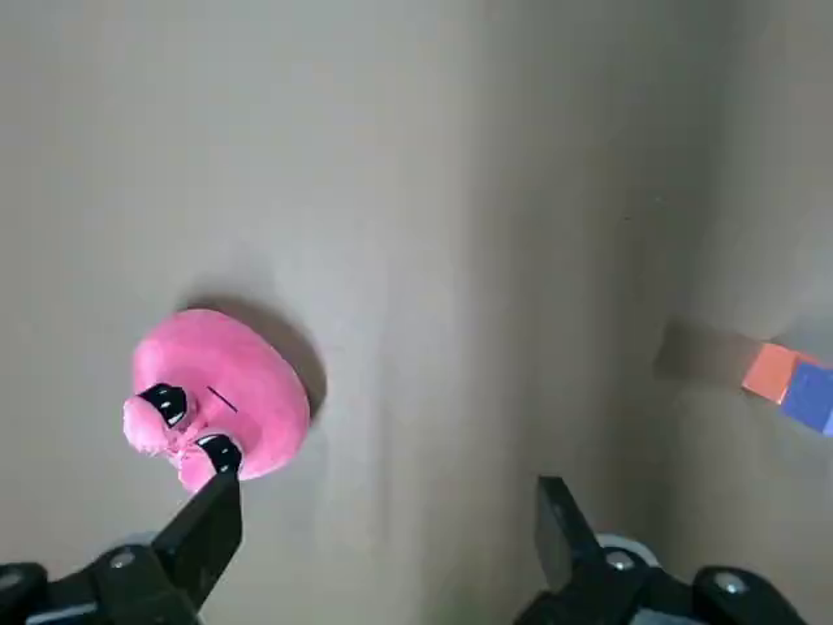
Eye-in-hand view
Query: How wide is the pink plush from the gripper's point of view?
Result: 19.2 centimetres.
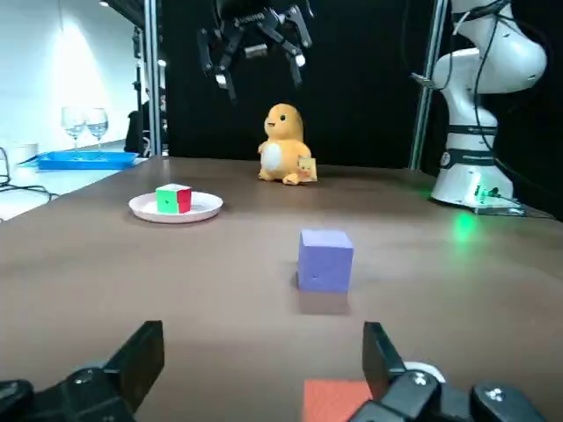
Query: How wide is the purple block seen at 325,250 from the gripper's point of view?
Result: 6.2 centimetres.
